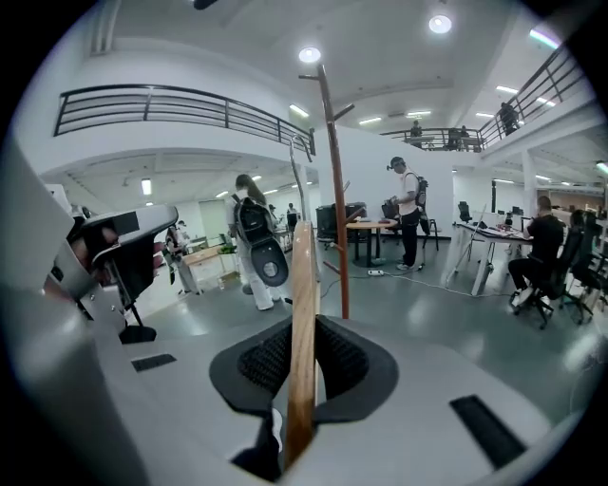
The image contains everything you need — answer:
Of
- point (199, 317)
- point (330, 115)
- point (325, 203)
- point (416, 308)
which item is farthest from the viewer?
point (325, 203)

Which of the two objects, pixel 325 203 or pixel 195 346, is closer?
pixel 195 346

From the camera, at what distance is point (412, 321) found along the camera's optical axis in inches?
47.44

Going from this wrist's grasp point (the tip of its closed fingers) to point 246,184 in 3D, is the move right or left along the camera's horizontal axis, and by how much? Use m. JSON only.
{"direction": "left", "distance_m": 0.643}

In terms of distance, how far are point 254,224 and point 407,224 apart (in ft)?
7.28

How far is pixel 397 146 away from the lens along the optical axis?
134.09 inches

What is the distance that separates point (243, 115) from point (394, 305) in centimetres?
471.5

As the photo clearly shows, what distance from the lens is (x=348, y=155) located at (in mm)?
4162

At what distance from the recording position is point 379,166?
381.8 cm

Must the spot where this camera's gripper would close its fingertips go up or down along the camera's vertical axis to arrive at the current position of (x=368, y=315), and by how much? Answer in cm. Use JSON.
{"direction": "down", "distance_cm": 75.3}

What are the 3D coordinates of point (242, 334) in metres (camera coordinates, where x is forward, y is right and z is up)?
(1.371, -0.717, -1.015)

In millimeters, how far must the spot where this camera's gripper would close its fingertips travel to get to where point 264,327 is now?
1701

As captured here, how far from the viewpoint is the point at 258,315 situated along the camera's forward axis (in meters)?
1.68

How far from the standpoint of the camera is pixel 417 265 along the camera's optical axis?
228.3 centimetres

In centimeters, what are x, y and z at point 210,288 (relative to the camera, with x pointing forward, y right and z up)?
(258.5, -199.8, -92.0)

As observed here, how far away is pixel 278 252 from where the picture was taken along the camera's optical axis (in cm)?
150.4

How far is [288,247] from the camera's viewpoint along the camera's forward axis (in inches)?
167.82

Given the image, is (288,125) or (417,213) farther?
(288,125)

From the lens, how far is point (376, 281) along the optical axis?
2071mm

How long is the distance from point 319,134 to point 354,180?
2.21 meters

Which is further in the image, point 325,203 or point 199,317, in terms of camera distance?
point 325,203

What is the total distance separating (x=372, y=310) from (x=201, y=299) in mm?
2765

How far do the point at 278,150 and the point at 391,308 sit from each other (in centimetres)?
411.5

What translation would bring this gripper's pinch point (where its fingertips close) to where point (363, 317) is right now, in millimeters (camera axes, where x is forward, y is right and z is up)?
(1325, 629, -764)

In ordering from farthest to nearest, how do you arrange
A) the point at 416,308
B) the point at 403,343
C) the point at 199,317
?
1. the point at 199,317
2. the point at 416,308
3. the point at 403,343

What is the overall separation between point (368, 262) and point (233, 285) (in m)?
2.62

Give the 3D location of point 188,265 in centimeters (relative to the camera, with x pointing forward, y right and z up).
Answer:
(252.1, -250.0, -45.7)
